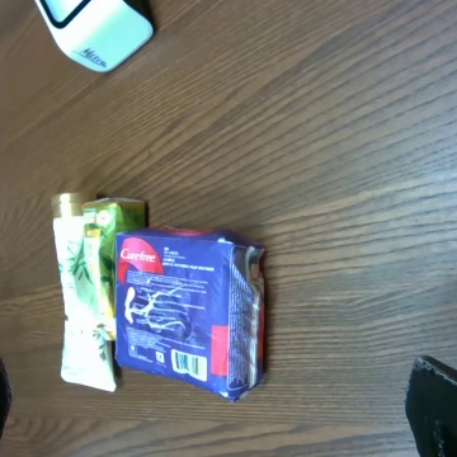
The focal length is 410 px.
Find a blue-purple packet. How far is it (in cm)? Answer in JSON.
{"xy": [188, 271], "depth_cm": 31.3}
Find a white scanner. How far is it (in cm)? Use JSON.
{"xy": [100, 29], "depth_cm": 39.0}
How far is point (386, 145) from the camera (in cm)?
28.6
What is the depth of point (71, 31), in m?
0.397
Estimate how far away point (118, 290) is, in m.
0.360
